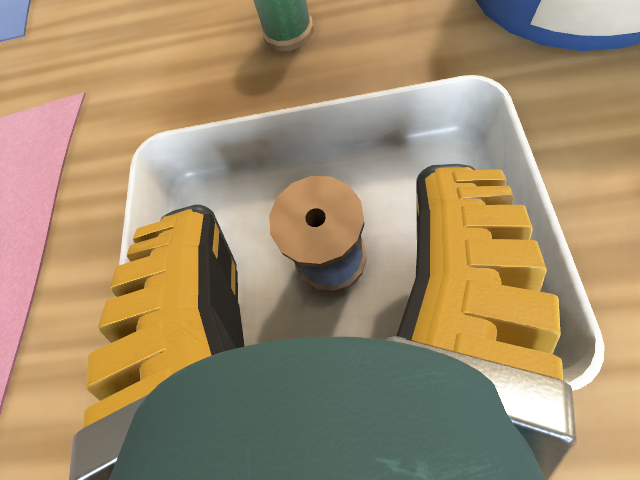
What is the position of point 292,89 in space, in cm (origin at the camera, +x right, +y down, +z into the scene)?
(-1.6, -8.6, 19.8)

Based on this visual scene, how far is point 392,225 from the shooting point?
0.518ft

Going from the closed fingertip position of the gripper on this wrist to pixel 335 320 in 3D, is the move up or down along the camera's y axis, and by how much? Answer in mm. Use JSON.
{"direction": "down", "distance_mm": 34}

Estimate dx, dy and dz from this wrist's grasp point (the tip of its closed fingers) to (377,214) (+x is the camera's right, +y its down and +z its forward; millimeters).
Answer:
(27, -11, 42)

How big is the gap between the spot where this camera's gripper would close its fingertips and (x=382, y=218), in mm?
51

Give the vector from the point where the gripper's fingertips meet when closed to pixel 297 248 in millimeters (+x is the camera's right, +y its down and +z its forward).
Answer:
(-7, 3, -6)

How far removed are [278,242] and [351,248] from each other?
24mm

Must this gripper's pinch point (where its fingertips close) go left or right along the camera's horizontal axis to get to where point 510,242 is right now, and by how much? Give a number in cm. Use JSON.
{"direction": "right", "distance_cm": 4.2}

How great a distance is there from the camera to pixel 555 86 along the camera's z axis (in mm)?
174

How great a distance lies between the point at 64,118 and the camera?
0.704 feet

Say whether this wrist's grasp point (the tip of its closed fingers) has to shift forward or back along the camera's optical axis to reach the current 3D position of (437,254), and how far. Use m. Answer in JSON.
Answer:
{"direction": "back", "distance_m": 0.038}

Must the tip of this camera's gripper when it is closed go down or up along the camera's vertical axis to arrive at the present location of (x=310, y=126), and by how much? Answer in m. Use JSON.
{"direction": "up", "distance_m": 0.051}

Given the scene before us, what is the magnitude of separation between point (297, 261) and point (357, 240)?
0.066 ft

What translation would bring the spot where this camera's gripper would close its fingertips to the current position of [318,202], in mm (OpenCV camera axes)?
(0, -12, -2)

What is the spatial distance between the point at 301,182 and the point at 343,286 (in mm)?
50

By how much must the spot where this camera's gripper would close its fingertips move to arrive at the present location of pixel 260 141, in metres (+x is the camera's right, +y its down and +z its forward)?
(-0.028, -0.046, 0.046)

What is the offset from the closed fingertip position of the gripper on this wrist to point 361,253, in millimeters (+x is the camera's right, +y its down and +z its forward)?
(17, 6, 23)

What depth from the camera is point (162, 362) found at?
69mm

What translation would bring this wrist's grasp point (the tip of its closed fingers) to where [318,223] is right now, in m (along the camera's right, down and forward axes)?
(0.000, -0.006, 0.010)

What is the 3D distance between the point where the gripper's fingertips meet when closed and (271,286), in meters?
0.048
